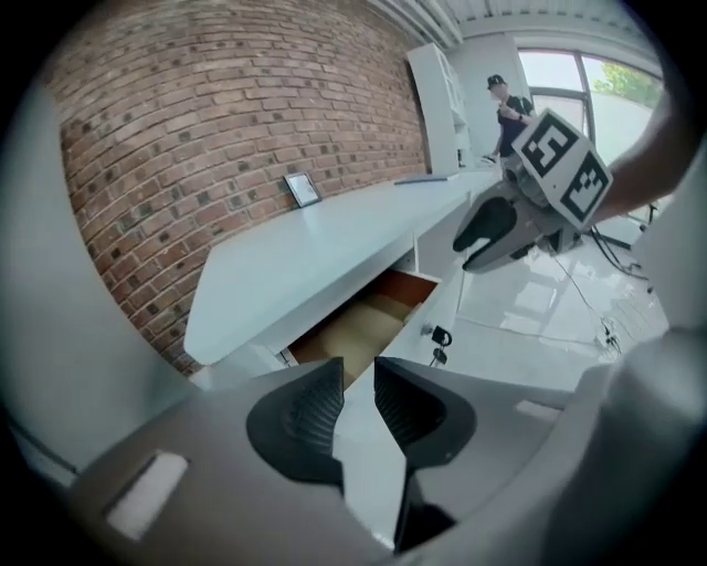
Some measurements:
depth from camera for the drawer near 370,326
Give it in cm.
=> Looks like 37.8 cm.
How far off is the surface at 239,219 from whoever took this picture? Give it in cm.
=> That's 51.3 cm.
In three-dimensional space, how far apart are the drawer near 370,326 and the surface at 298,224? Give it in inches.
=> About 10.8 in apart.
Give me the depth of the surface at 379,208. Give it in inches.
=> Looks like 11.0 in.
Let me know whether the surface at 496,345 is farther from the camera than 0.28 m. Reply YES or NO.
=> YES
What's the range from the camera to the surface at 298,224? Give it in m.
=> Somewhere near 0.319 m.
